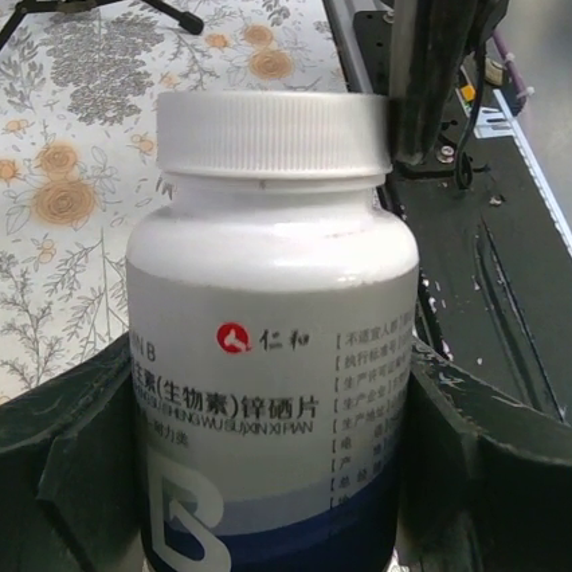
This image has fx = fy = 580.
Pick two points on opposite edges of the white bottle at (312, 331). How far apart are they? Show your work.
Actual span ≈ 4.7 cm
Opposite edges: (129, 331), (412, 331)
Span in pixels = 412 − 129 = 283 px
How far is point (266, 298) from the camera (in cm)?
8.0
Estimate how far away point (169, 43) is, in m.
0.522
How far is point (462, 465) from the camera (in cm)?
7.7
